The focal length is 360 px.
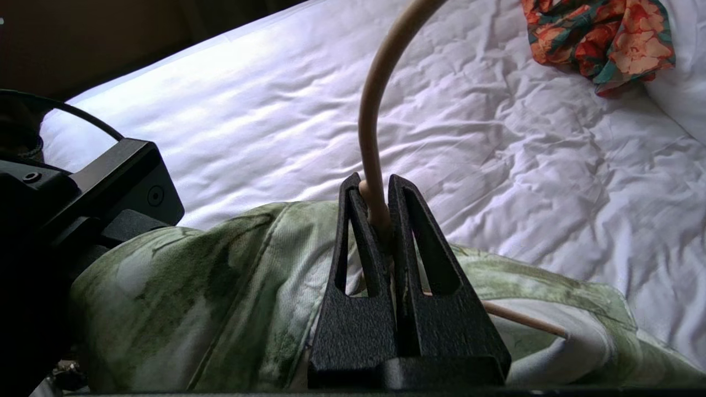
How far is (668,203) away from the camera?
23.89 inches

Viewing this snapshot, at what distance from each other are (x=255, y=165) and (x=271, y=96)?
14.7 centimetres

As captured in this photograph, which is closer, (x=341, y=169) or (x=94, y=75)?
(x=341, y=169)

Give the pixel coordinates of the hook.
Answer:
(381,83)

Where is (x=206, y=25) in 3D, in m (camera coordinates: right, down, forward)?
(-0.587, -0.695, 1.397)

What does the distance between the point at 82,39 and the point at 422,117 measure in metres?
1.248

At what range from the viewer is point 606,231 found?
0.582 m

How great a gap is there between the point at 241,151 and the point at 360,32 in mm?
364

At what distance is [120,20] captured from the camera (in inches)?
48.29

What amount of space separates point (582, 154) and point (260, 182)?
580mm

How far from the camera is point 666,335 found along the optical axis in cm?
51.2

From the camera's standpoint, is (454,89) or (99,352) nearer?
(99,352)

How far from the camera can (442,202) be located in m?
0.592

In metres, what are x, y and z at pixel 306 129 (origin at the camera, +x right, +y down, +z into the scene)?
(-0.085, -0.126, 0.636)

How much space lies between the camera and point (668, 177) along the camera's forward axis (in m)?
0.633

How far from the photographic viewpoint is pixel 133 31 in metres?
1.276

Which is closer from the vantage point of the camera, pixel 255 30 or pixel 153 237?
pixel 153 237

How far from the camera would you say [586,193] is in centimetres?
61.1
